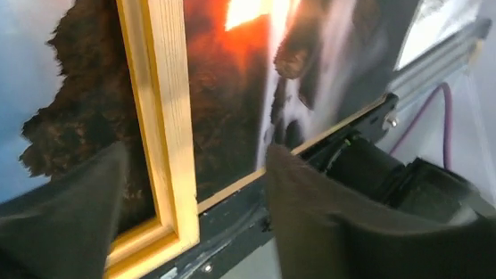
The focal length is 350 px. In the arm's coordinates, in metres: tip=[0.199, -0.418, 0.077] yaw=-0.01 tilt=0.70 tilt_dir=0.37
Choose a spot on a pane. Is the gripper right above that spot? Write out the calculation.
Pane: pixel (28, 94)
Spot straight below the gripper: (142, 100)
Offset right in the image ≈ -0.049 m
Offset up in the image ≈ 0.022 m
Image right, in the arm's axes = (cos(yaw), sin(yaw)) = (cos(-0.01), sin(-0.01)) = (1.000, -0.010)
Image up, in the arm's axes = (-sin(yaw), cos(yaw)) = (0.010, 1.000)
Move = offset right · image right + offset up · image up = -0.049 · (1.000, -0.010) + 0.022 · (0.010, 1.000) = (-0.049, 0.022) m
Goal = tip + move = (0.199, -0.418) + (-0.049, 0.022) = (0.150, -0.396) m
Distance to move = √((-0.049)² + 0.022²) = 0.054 m
Lined up (within 0.02 m)? 0.054 ≥ 0.02, so no
